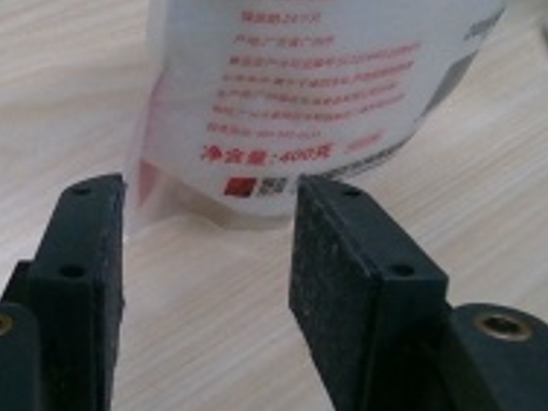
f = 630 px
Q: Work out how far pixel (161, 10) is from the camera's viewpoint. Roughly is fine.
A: 14 cm
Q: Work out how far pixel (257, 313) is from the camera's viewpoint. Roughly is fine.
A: 19 cm
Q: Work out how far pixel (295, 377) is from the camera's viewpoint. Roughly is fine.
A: 18 cm
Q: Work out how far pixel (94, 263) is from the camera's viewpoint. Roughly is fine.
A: 8 cm
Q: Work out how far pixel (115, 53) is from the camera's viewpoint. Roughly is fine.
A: 24 cm
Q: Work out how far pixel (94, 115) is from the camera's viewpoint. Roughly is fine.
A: 22 cm
